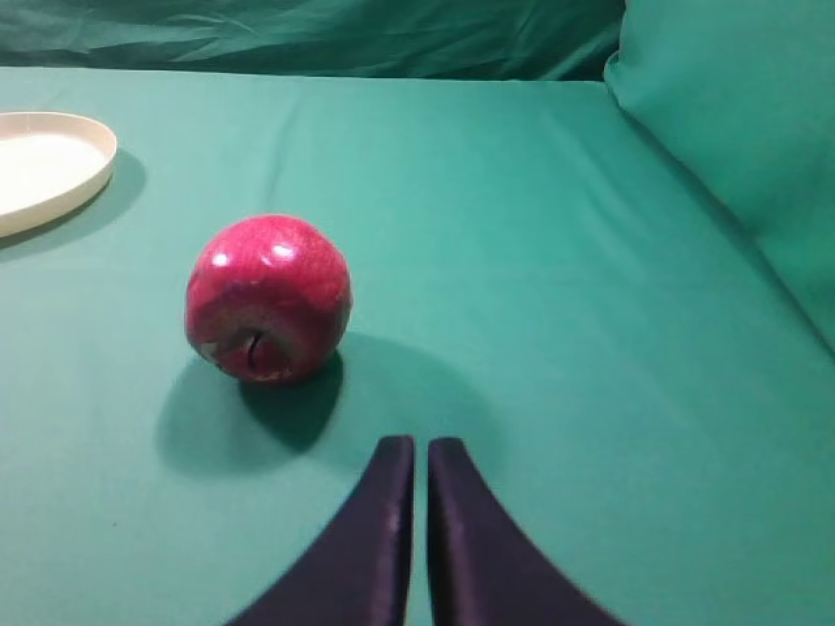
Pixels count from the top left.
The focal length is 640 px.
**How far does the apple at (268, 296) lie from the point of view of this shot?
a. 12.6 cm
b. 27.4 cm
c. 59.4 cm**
b. 27.4 cm

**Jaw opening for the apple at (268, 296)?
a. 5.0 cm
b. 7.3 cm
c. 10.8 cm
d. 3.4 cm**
b. 7.3 cm

